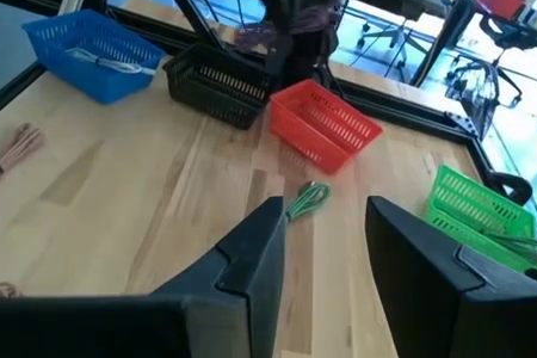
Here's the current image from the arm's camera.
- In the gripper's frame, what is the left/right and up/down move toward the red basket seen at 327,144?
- right: 3.6 cm, then down: 13.8 cm
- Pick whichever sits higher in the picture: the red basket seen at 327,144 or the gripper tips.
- the red basket seen at 327,144
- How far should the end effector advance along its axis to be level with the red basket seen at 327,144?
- 41.8 cm
